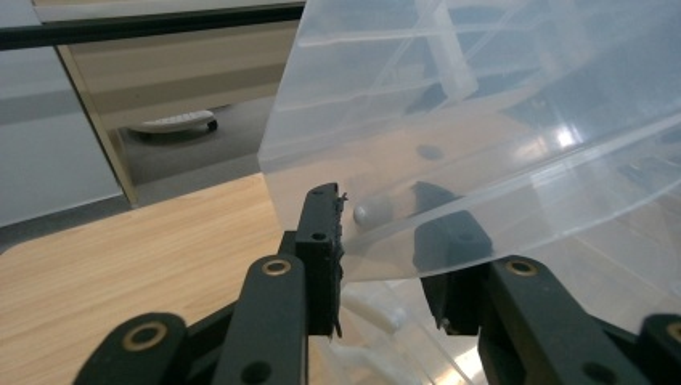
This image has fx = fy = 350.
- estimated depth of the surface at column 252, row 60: 138 cm
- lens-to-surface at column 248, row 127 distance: 196 cm
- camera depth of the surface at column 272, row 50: 141 cm
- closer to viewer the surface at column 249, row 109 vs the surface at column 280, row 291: the surface at column 280, row 291
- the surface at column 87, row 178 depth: 126 cm
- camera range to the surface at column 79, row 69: 111 cm
